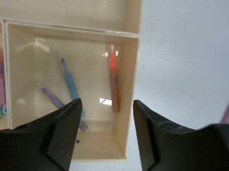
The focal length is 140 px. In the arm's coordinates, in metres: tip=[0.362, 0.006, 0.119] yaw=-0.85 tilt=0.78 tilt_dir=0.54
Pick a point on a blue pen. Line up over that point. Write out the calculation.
Blue pen: at (71, 85)
Going straight down, the gripper lands at: (99, 90)
Error right in the image ~ -0.047 m
Error up in the image ~ 0.009 m
Image right, in the arm's axes = (cos(yaw), sin(yaw)) = (cos(-0.85), sin(-0.85)) = (0.660, -0.751)
Image up, in the arm's axes = (-sin(yaw), cos(yaw)) = (0.751, 0.660)
Move = error right * image right + error up * image up = -0.047 * (0.660, -0.751) + 0.009 * (0.751, 0.660) = (-0.024, 0.041) m
Goal = tip + move = (0.362, 0.006) + (-0.024, 0.041) = (0.338, 0.047) m
Length of the move = sqrt((-0.024)**2 + 0.041**2) = 0.048 m
Lined up before moving (within 0.02 m)? 0.048 >= 0.02, so no
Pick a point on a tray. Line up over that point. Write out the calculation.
Tray: at (130, 89)
Going straight down, the gripper lands at: (99, 90)
Error right in the image ~ 0.035 m
Error up in the image ~ 0.010 m
Image right, in the arm's axes = (cos(yaw), sin(yaw)) = (cos(-0.85), sin(-0.85)) = (0.660, -0.751)
Image up, in the arm's axes = (-sin(yaw), cos(yaw)) = (0.751, 0.660)
Move = error right * image right + error up * image up = 0.035 * (0.660, -0.751) + 0.010 * (0.751, 0.660) = (0.031, -0.020) m
Goal = tip + move = (0.362, 0.006) + (0.031, -0.020) = (0.393, -0.014) m
Length of the move = sqrt(0.031**2 + (-0.020)**2) = 0.037 m
Lined up before moving (within 0.02 m)? 0.037 >= 0.02, so no
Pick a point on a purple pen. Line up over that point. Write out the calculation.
Purple pen: at (53, 98)
Going straight down, the gripper lands at: (99, 90)
Error right in the image ~ -0.075 m
Error up in the image ~ -0.011 m
Image right, in the arm's axes = (cos(yaw), sin(yaw)) = (cos(-0.85), sin(-0.85)) = (0.660, -0.751)
Image up, in the arm's axes = (-sin(yaw), cos(yaw)) = (0.751, 0.660)
Move = error right * image right + error up * image up = -0.075 * (0.660, -0.751) + (-0.011) * (0.751, 0.660) = (-0.058, 0.049) m
Goal = tip + move = (0.362, 0.006) + (-0.058, 0.049) = (0.304, 0.055) m
Length of the move = sqrt((-0.058)**2 + 0.049**2) = 0.076 m
Lined up before moving (within 0.02 m)? 0.076 >= 0.02, so no
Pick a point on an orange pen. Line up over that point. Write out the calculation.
Orange pen: at (113, 85)
Going straight down, the gripper lands at: (99, 90)
Error right in the image ~ 0.024 m
Error up in the image ~ 0.009 m
Image right, in the arm's axes = (cos(yaw), sin(yaw)) = (cos(-0.85), sin(-0.85)) = (0.660, -0.751)
Image up, in the arm's axes = (-sin(yaw), cos(yaw)) = (0.751, 0.660)
Move = error right * image right + error up * image up = 0.024 * (0.660, -0.751) + 0.009 * (0.751, 0.660) = (0.023, -0.012) m
Goal = tip + move = (0.362, 0.006) + (0.023, -0.012) = (0.385, -0.006) m
Length of the move = sqrt(0.023**2 + (-0.012)**2) = 0.026 m
Lined up before moving (within 0.02 m)? 0.026 >= 0.02, so no
